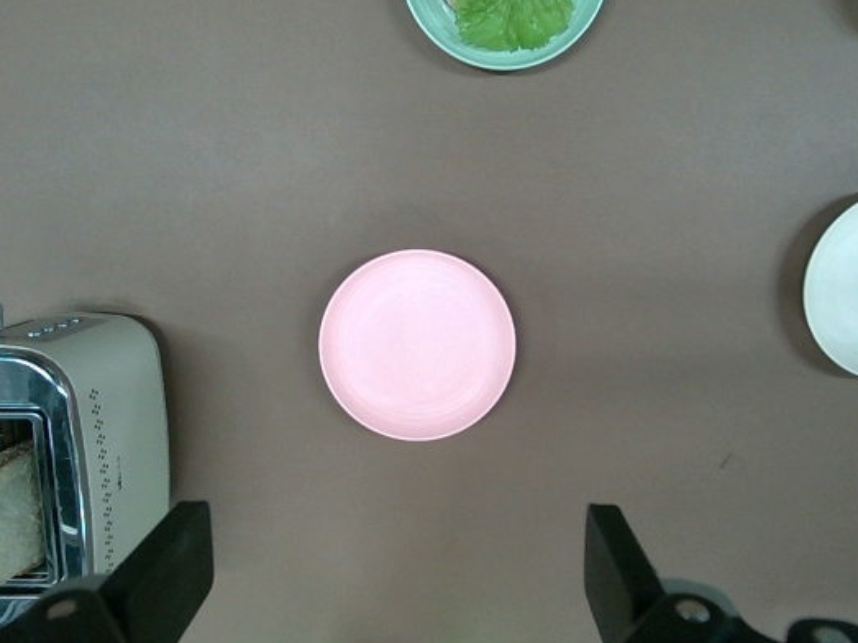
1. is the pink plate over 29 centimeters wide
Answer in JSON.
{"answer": false}
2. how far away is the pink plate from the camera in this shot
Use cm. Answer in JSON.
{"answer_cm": 66.3}
